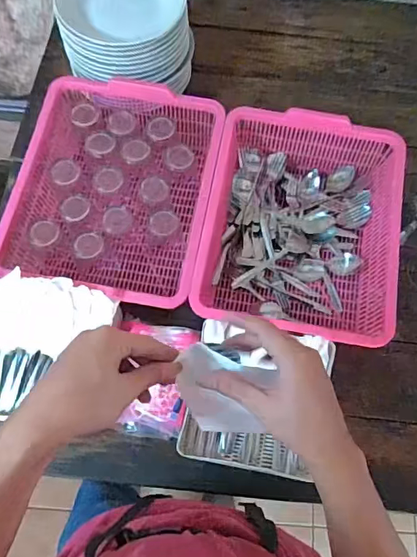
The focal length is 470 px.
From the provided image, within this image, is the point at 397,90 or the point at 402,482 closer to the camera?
the point at 402,482

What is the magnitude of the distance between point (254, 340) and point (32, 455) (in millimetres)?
215

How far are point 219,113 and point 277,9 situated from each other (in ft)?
1.461

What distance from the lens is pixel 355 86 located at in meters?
1.028

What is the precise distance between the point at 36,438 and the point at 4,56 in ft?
4.743

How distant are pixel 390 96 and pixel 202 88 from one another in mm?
409

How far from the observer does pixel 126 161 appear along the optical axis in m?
0.808

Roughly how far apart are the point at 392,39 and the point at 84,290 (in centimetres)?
88.2

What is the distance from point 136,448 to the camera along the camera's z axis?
71.3 centimetres

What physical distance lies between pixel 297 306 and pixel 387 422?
9.29 inches

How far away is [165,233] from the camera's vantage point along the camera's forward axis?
755mm

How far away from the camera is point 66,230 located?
2.515 feet

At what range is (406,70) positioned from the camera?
1.031 meters

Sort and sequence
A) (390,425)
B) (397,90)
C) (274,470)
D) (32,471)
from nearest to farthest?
(32,471)
(274,470)
(390,425)
(397,90)

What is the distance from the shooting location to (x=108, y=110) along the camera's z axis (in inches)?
32.17

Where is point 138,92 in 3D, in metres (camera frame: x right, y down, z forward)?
(-0.123, -0.327, 0.858)

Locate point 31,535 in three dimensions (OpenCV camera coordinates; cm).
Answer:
(-43.1, 62.6, 111.4)

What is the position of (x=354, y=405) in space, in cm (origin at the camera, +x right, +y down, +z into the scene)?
(23.8, 20.7, 74.1)

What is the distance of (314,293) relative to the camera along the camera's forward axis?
2.622 feet

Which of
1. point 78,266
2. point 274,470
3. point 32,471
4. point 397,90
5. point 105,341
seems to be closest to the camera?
point 32,471

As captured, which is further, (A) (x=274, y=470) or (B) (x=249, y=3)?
(B) (x=249, y=3)

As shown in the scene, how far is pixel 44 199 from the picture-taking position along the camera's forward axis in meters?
0.827

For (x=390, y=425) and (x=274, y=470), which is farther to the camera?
(x=390, y=425)
